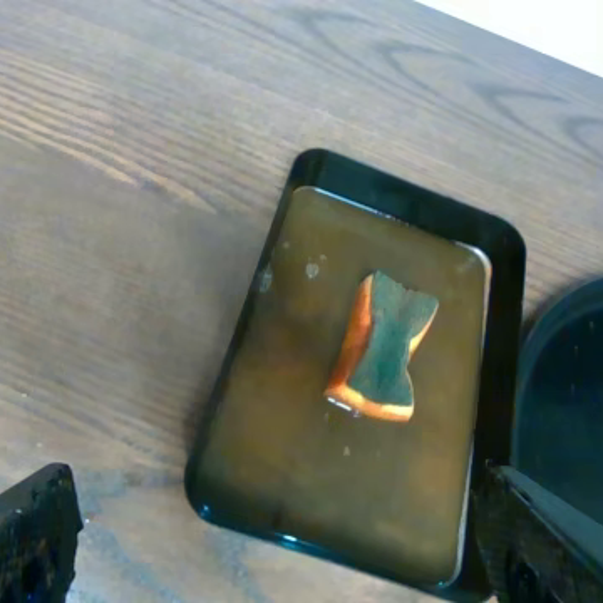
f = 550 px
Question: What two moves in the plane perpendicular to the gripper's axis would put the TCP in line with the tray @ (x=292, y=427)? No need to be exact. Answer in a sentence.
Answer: Shift 9 mm to the right and 153 mm down.

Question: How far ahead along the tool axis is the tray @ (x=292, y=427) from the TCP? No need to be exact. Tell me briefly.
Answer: 206 mm along the approach axis.

